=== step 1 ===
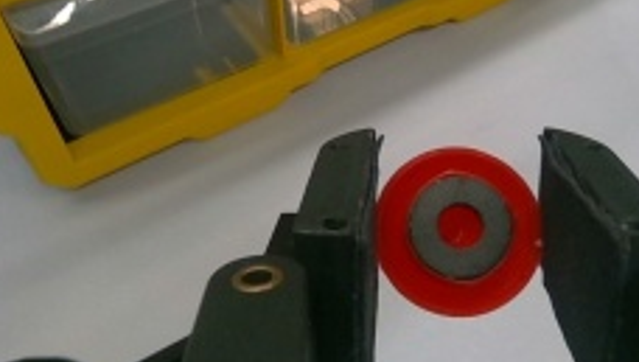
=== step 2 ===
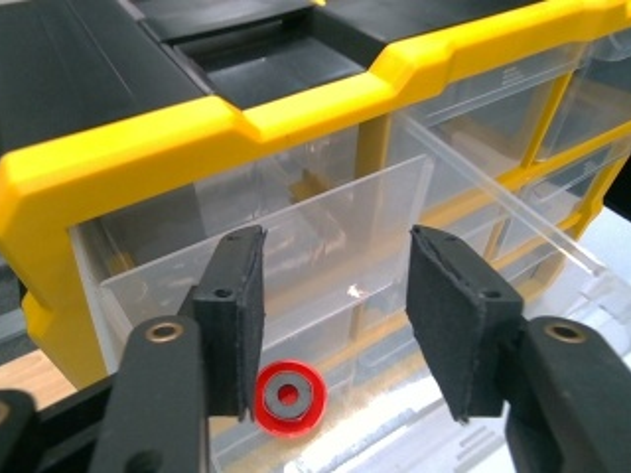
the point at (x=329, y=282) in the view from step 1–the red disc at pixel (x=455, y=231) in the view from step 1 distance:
2.5 cm
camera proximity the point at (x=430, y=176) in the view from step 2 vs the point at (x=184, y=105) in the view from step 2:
the point at (x=184, y=105) in the view from step 2
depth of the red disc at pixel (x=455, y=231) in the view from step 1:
9.1 cm
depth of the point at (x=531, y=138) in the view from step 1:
33.9 cm
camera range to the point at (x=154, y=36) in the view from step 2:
16.2 cm
